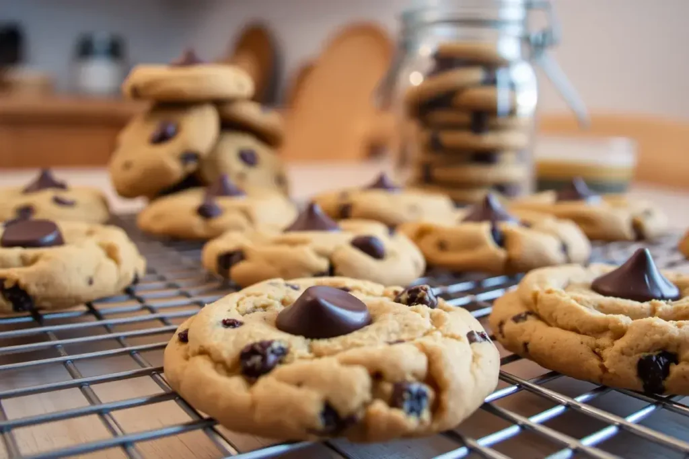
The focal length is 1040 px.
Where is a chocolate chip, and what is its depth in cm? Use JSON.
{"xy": [323, 314], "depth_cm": 25.3}
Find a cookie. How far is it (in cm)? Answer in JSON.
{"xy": [334, 360], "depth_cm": 24.1}
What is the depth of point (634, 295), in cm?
29.3
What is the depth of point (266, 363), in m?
0.243
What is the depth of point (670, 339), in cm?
26.9
